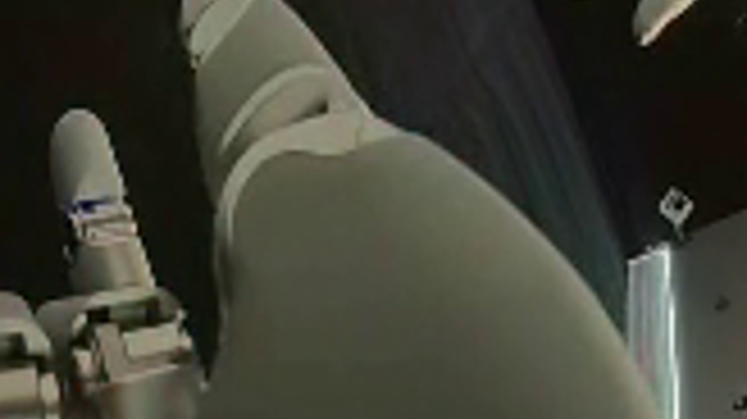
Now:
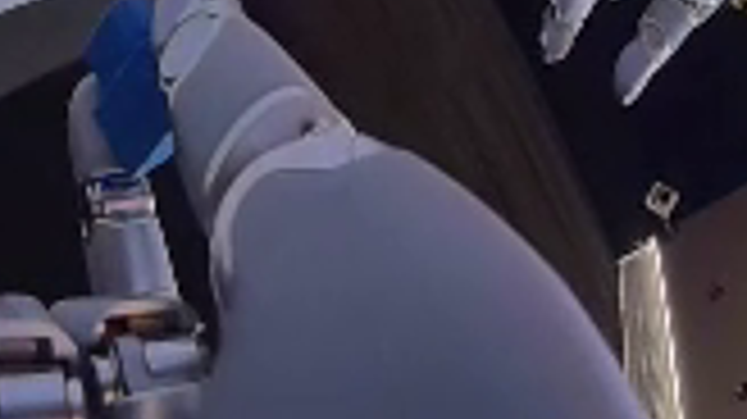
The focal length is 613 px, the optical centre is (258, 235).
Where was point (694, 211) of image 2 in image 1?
[707, 223]
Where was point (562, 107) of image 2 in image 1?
[582, 99]
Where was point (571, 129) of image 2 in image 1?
[589, 121]
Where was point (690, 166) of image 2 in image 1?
[706, 176]
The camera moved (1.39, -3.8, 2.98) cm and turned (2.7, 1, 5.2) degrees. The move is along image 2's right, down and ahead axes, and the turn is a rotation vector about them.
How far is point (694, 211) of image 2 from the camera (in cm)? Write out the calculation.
Same point in image 1: (707, 223)
Lens distortion: too large to triangulate
Depth ≈ 256.9 cm
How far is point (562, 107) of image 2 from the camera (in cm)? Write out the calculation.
Same point in image 1: (582, 99)
Lens distortion: too large to triangulate
Depth ≈ 269.8 cm
